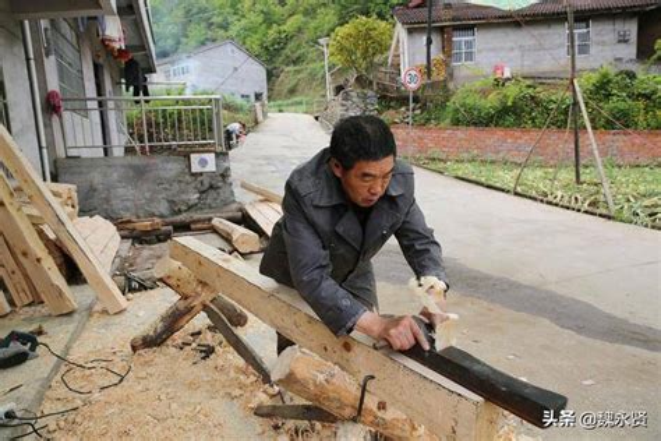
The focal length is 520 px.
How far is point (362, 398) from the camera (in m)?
1.823
